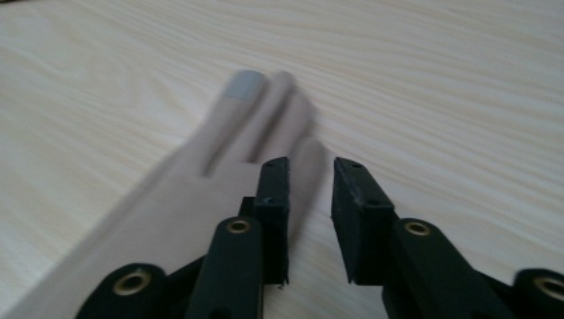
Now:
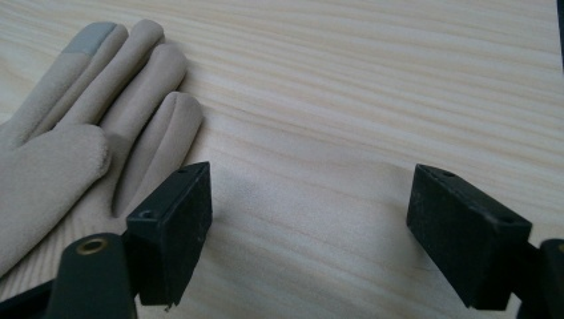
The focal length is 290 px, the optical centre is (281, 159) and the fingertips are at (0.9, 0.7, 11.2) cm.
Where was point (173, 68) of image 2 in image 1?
[304, 115]
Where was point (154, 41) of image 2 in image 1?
[289, 90]
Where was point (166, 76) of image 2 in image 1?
[300, 122]
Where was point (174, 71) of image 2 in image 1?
[305, 117]
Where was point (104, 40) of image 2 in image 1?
[252, 87]
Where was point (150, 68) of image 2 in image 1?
[288, 114]
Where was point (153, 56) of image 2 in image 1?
[289, 104]
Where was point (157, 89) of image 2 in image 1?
[294, 133]
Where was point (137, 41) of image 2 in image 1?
[279, 91]
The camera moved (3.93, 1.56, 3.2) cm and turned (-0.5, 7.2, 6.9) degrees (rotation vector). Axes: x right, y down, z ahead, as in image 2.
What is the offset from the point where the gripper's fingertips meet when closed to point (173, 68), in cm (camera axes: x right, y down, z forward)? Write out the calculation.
In image 1: (304, 115)
Lens distortion: small
Without the rotation = (304, 115) rotated by (0.5, -7.2, -6.9) degrees = (262, 112)
Disparity in x = 262 - 173 = 89 px
Pixels from centre = 262 - 281 = -19 px
Depth = (focal length * move right - pixels from centre * move ahead) / disparity = (290 * 3.93 - (-19) * 3.2) / 89 = (1139.7 - (-60.8)) / 89 = 1200.5 / 89 = 13.5 cm
Right of the camera = (x - centre x) * depth / focal length = (173 - 281) * 13.5 / 290 = -5.0 cm
Down from the camera = (y - centre y) * depth / focal length = (68 - 159) * 13.5 / 290 = -4.2 cm
Offset = (right, down, depth) - fingertips = (-5.0, -4.2, 13.5) - (0.9, 0.7, 11.2) = (-5.9, -4.9, 2.3) cm
Between the fingers? no
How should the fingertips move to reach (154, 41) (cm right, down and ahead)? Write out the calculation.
In image 1: (289, 90)
Lens distortion: small
Without the rotation = (289, 90) rotated by (0.5, -7.2, -6.9) degrees = (244, 89)
Disparity in x = 244 - 154 = 90 px
Pixels from centre = 244 - 281 = -37 px
Depth = (focal length * move right - pixels from centre * move ahead) / disparity = (290 * 3.93 - (-37) * 3.2) / 90 = (1139.7 - (-118.4)) / 90 = 1258.1 / 90 = 14.0 cm
Right of the camera = (x - centre x) * depth / focal length = (154 - 281) * 14.0 / 290 = -6.1 cm
Down from the camera = (y - centre y) * depth / focal length = (41 - 159) * 14.0 / 290 = -5.7 cm
Offset = (right, down, depth) - fingertips = (-6.1, -5.7, 14.0) - (0.9, 0.7, 11.2) = (-7.0, -6.4, 2.8) cm
Between the fingers? no
